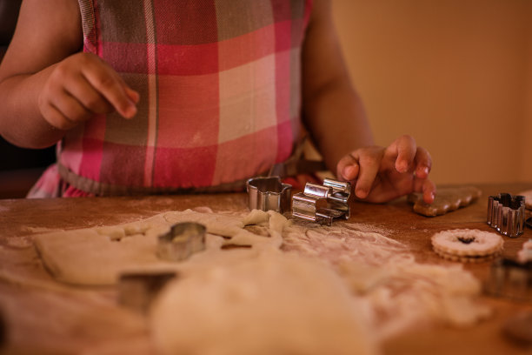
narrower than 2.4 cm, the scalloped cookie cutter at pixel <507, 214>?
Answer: no
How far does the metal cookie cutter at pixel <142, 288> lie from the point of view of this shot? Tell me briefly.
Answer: 43.4 cm from the camera.
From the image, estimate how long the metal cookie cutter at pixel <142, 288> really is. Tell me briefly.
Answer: Best guess, 3.9 cm.
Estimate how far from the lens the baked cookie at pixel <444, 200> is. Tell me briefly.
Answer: I'd say 64.4 cm.
